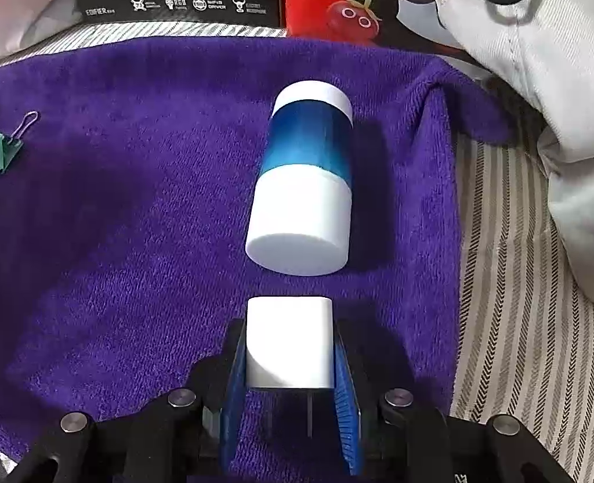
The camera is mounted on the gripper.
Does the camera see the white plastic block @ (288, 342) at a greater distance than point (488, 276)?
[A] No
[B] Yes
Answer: [A]
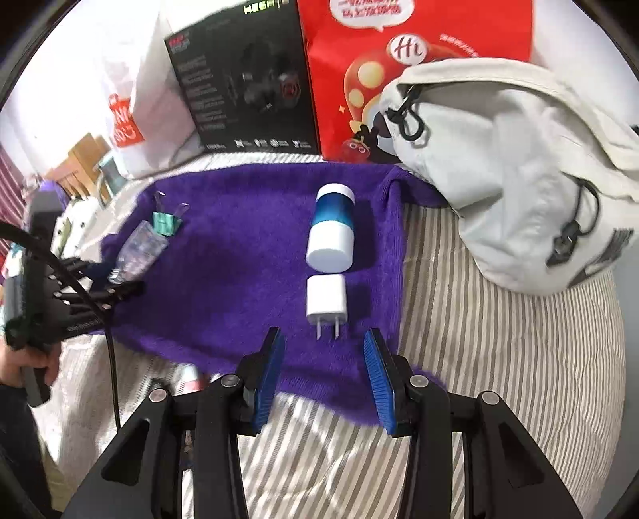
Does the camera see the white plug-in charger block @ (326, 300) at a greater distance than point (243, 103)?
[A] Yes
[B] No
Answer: [B]
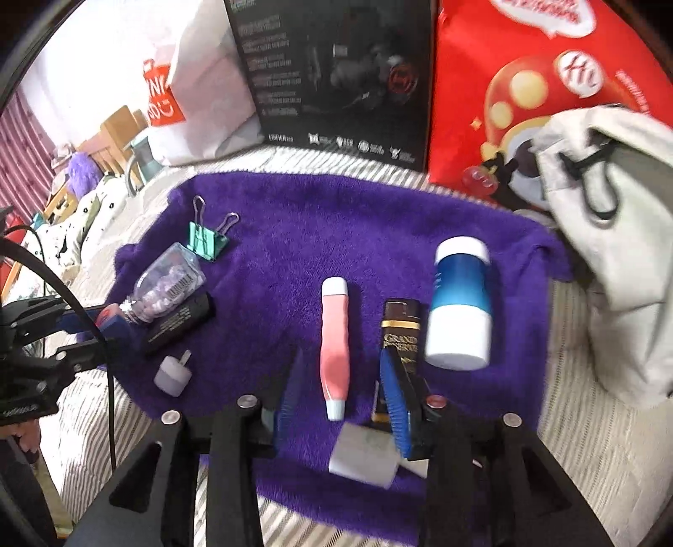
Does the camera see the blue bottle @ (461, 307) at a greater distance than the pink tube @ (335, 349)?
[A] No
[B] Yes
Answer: [A]
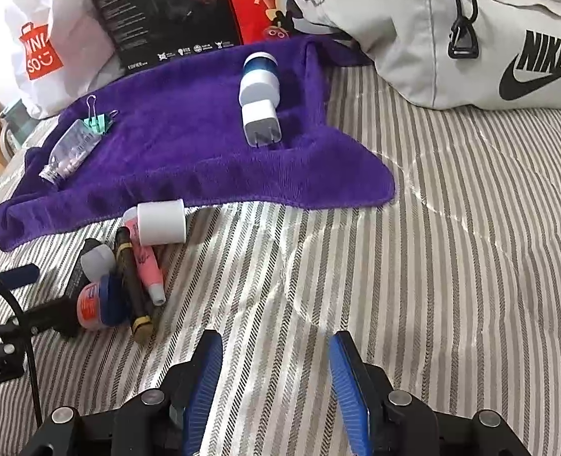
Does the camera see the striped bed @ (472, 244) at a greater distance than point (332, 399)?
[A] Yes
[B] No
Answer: [A]
